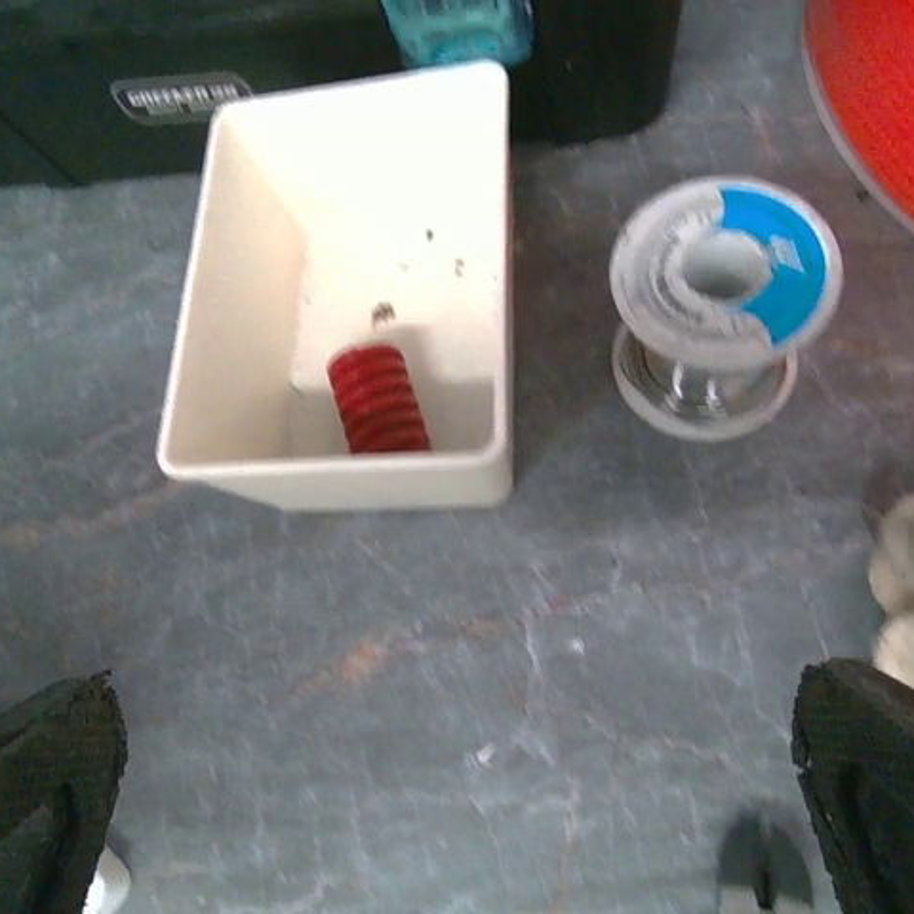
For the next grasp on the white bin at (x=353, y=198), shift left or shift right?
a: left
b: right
a
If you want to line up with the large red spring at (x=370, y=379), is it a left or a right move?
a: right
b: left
b
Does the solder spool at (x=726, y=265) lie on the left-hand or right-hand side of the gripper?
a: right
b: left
a
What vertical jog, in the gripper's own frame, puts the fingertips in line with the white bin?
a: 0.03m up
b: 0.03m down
a
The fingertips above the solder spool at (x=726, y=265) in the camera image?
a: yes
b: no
b
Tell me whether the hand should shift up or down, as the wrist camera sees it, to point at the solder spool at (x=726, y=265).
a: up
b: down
a
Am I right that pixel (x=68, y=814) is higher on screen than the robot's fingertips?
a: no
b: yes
a
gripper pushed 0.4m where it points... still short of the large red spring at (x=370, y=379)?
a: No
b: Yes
a
